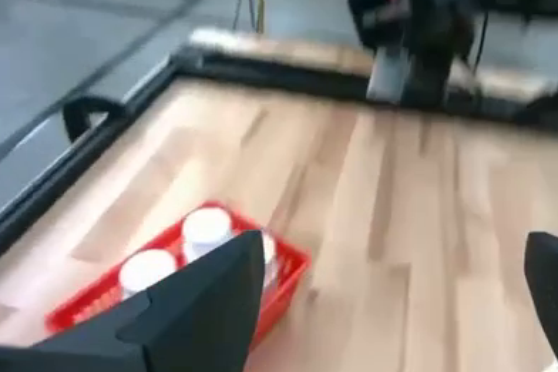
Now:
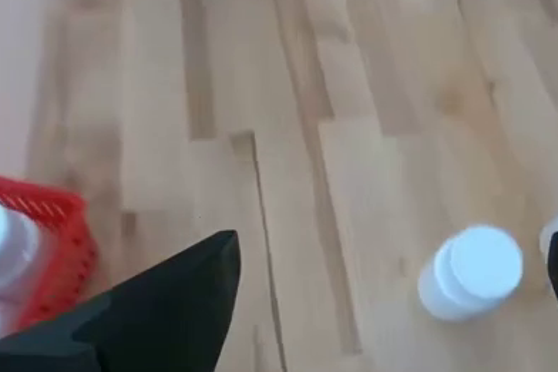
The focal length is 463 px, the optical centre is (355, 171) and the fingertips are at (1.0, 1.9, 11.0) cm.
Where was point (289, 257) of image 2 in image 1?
[416, 361]
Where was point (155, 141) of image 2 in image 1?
[343, 252]
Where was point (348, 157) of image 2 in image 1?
[474, 305]
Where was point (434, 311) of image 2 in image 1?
out of view
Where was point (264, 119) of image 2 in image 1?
[418, 260]
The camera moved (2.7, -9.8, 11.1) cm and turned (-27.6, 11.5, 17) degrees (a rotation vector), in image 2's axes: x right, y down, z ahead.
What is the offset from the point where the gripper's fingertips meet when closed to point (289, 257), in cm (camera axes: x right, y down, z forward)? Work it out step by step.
Match in image 1: (416, 361)
Lens distortion: small
Corrected for the turn = (416, 361) rotated by (27.6, -11.5, -17) degrees = (338, 119)
Parallax in y = 119 - 257 = -138 px
Pixels from centre = 119 - 171 = -52 px
Depth = (focal length × move down - pixels from centre × move ahead) / parallax = (463 × (-9.8) - (-52) × 11.1) / (-138) = (-4537.4 - (-577.2)) / (-138) = -3960.2 / (-138) = 28.7 cm
Right of the camera = (x - centre x) × depth / focal length = (289 - 355) × 28.7 / 463 = -4.1 cm
Down from the camera = (y - centre y) × depth / focal length = (257 - 171) × 28.7 / 463 = 5.3 cm
Offset = (right, down, depth) - fingertips = (-4.1, 5.3, 28.7) - (1.0, 1.9, 11.0) = (-5.1, 3.4, 17.7) cm
If I closed now, would that point be between the fingertips? no
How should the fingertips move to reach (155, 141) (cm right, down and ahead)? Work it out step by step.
Match in image 1: (343, 252)
Lens distortion: small
Corrected for the turn = (343, 252) rotated by (27.6, -11.5, -17) degrees = (237, 40)
Parallax in y = 40 - 141 = -101 px
Pixels from centre = 40 - 171 = -131 px
Depth = (focal length × move down - pixels from centre × move ahead) / parallax = (463 × (-9.8) - (-131) × 11.1) / (-101) = (-4537.4 - (-1454.1)) / (-101) = -3083.3 / (-101) = 30.5 cm
Right of the camera = (x - centre x) × depth / focal length = (155 - 355) × 30.5 / 463 = -13.2 cm
Down from the camera = (y - centre y) × depth / focal length = (141 - 171) × 30.5 / 463 = -2.0 cm
Offset = (right, down, depth) - fingertips = (-13.2, -2.0, 30.5) - (1.0, 1.9, 11.0) = (-14.2, -3.9, 19.5) cm
If I closed now, would that point be between the fingertips? no
